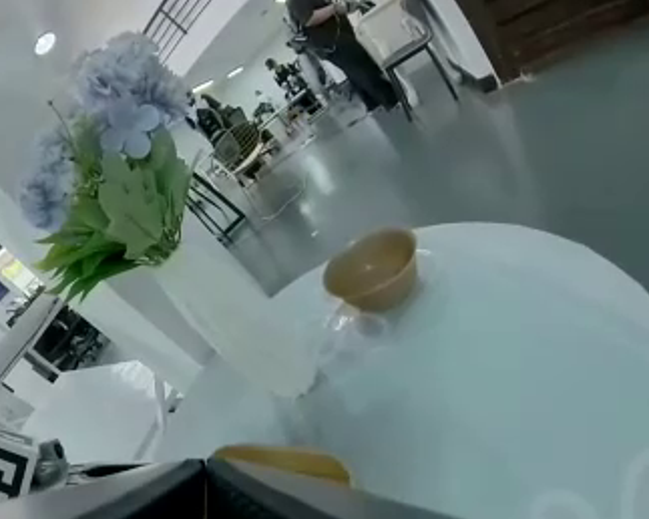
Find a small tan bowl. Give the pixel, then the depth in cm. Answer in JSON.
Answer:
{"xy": [372, 270], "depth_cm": 40.2}

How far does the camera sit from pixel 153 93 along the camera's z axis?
18.1 cm

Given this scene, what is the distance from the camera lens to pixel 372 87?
99.44 inches

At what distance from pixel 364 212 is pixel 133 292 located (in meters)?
1.536

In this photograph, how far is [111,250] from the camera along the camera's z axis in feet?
0.615

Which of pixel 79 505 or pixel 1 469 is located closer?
pixel 79 505

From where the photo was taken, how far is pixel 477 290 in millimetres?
316

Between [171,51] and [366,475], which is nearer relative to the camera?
[366,475]

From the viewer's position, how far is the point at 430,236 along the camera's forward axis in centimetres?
41.9

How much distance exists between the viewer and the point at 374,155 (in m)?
2.289

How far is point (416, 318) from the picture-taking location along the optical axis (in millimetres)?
332

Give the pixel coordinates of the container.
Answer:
[282,465]

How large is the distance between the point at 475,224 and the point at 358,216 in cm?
145.3

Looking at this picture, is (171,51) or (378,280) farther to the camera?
(171,51)

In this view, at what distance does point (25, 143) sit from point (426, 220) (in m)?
1.474

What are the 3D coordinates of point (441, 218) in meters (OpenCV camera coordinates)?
(0.519, -0.185, 1.436)

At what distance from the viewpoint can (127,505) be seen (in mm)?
47

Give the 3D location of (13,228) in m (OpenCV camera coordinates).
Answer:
(-0.491, -0.075, 0.326)

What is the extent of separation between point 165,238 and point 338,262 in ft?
0.752
